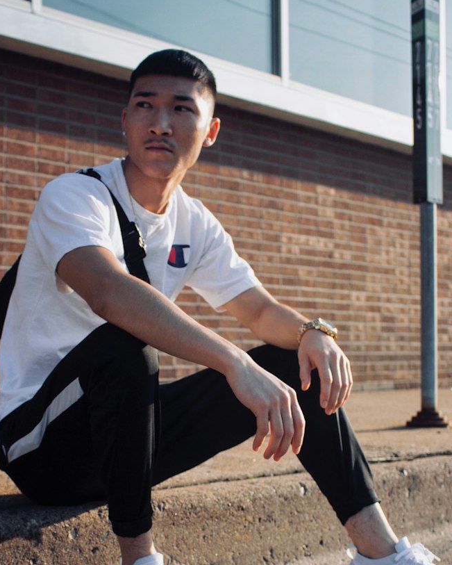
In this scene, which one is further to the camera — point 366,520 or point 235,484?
point 235,484

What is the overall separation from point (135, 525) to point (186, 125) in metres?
1.08

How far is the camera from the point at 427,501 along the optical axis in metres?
2.88

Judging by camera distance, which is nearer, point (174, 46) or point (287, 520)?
point (287, 520)

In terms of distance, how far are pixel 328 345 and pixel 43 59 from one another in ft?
11.1

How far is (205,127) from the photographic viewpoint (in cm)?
234

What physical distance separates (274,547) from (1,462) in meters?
0.90

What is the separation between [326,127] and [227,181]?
1080mm

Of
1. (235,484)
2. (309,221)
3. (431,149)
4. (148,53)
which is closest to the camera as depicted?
(235,484)

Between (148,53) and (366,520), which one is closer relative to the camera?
(366,520)

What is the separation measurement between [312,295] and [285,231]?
536mm

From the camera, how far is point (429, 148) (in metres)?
4.08

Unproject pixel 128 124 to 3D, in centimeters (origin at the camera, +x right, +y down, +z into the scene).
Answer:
(-27, -44, 226)

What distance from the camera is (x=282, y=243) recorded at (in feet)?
19.8

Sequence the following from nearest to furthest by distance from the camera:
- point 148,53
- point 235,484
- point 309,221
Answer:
point 235,484, point 148,53, point 309,221

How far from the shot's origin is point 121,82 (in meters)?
5.17

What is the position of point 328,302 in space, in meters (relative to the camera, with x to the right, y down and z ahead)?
(0.78, 0.16, 6.28)

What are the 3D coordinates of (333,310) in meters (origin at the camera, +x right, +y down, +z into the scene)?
(0.83, 0.22, 6.30)

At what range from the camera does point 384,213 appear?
6796 mm

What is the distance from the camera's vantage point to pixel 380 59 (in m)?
6.99

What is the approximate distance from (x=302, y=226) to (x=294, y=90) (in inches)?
39.1

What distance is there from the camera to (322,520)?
2.57 metres

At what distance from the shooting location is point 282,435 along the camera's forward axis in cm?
172
